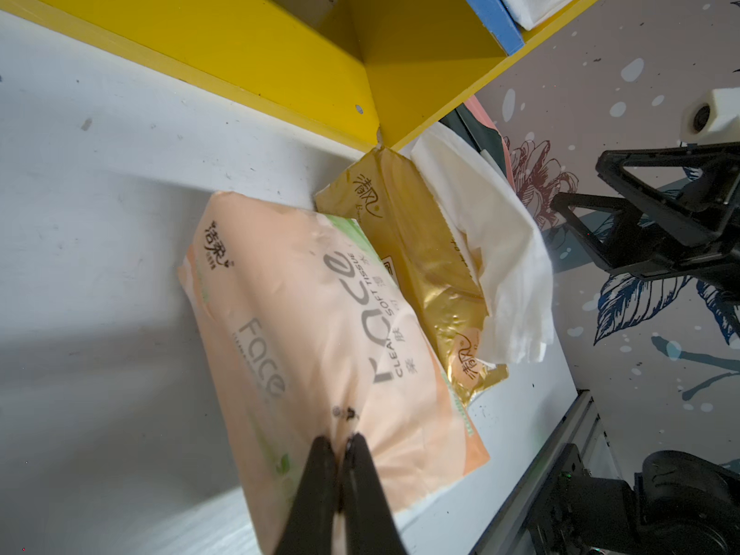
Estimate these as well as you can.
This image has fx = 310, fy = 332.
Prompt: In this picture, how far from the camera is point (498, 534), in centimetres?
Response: 29.1 centimetres

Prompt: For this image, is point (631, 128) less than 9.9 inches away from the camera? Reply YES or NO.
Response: NO

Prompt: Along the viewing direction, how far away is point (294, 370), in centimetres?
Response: 9.5 centimetres

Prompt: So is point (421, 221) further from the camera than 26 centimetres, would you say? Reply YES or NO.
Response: NO

